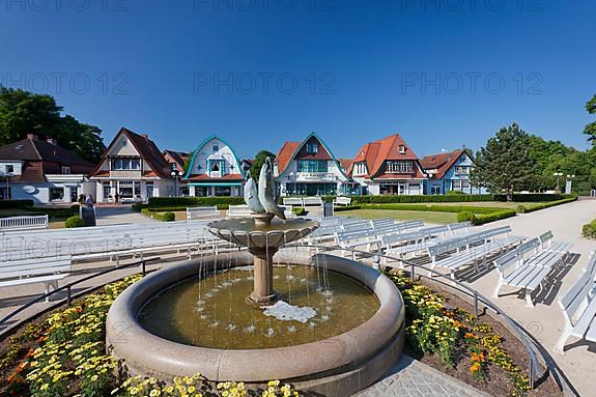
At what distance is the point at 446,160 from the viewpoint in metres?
53.3

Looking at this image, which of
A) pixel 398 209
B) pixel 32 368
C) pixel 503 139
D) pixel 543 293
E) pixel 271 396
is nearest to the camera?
pixel 271 396

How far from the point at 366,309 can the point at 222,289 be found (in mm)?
3212

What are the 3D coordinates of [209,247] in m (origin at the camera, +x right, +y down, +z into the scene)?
(-3.66, 2.02, 11.66)

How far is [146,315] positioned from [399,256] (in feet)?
26.9

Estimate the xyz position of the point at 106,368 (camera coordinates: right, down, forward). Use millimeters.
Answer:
(-2363, 2093, 3466)

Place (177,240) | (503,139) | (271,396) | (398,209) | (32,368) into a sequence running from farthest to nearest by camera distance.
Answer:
(503,139) > (398,209) > (177,240) > (32,368) > (271,396)

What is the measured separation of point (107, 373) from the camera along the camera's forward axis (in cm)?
343

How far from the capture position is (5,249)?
8406mm

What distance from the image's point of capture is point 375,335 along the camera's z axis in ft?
12.1

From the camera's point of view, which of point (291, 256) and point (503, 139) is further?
point (503, 139)

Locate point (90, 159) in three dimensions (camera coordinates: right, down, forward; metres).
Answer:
(-44.07, -8.37, 59.20)

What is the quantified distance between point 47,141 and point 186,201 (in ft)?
110

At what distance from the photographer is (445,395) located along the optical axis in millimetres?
3466

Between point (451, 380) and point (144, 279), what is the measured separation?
552cm

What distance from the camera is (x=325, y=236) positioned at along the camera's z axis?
1254 centimetres

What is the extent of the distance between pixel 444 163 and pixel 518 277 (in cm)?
5185

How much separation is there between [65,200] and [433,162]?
202ft

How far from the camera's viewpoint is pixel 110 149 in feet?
117

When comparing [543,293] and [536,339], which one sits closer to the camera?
[536,339]

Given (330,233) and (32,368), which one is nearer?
(32,368)

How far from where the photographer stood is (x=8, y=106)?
48996mm

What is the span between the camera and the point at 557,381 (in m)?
3.65
